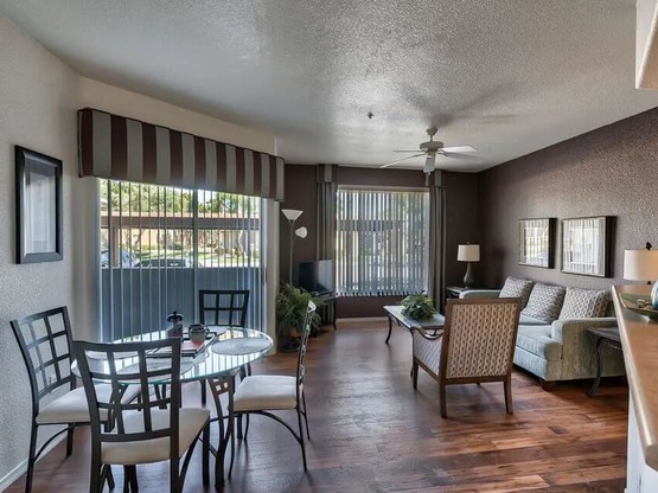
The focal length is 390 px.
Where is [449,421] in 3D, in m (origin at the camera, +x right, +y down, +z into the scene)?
(0.96, 1.38, 3.03)

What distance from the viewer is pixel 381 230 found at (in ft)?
21.5

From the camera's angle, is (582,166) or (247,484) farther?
(582,166)

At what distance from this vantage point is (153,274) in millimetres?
3700

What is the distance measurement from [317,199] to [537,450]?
15.1 ft

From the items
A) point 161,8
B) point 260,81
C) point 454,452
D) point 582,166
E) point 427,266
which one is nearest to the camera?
point 161,8

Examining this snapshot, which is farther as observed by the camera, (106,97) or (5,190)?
(106,97)

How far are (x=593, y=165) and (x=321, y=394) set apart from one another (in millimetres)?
3827

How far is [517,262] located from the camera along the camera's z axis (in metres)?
5.67

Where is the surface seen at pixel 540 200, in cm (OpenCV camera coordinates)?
(287, -62, 517)

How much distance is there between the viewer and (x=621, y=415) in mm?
3073

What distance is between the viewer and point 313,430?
2896mm

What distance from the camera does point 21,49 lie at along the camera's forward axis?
96.0 inches

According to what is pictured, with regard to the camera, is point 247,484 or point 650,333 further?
point 247,484

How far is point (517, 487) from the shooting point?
221cm

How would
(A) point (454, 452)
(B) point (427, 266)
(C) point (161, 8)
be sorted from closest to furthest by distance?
1. (C) point (161, 8)
2. (A) point (454, 452)
3. (B) point (427, 266)

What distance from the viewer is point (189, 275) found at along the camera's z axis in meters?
3.93

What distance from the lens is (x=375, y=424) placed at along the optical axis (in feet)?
9.74

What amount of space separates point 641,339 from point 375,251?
549 centimetres

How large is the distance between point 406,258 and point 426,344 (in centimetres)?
318

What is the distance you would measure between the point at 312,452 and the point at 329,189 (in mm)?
4355

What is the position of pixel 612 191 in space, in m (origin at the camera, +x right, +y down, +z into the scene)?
(2.99, -0.58, 3.97)

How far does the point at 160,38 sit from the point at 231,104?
120 centimetres
